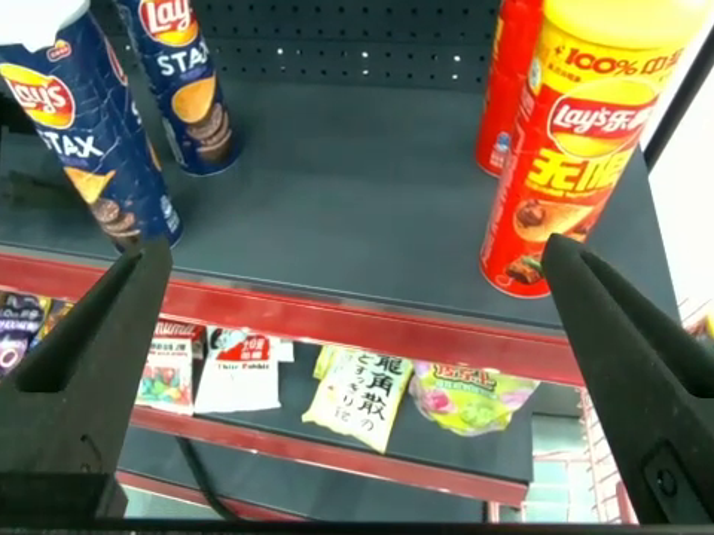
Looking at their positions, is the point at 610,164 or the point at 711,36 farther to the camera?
the point at 711,36

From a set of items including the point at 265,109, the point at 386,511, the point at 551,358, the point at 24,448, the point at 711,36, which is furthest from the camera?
the point at 386,511

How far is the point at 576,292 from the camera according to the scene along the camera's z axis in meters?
0.117

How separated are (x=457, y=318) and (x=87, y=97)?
0.292m

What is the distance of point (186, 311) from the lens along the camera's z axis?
16.39 inches

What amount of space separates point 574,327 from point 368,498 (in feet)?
3.413

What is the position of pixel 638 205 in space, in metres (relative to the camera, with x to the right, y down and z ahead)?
(0.236, -0.052, 0.435)

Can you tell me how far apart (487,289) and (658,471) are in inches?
11.95

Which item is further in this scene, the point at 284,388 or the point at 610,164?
the point at 284,388

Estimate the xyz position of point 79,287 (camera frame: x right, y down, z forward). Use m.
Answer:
(-0.253, 0.019, 0.429)

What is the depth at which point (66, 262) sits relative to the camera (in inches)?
16.72

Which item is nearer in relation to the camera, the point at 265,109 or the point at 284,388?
the point at 265,109

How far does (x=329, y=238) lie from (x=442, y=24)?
25.7cm

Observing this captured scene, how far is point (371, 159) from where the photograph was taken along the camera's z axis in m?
0.490

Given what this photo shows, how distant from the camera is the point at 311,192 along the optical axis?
1.520 ft

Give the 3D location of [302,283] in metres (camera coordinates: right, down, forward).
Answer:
(-0.044, 0.013, 0.395)

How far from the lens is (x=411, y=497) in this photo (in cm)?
104.1

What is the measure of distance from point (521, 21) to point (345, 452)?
590mm

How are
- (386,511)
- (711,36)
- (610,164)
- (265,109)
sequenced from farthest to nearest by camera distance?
(386,511)
(711,36)
(265,109)
(610,164)

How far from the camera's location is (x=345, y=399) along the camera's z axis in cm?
73.9

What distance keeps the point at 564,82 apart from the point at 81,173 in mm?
307

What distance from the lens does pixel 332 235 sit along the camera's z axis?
42.8 centimetres

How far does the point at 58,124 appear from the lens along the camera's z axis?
30.2cm
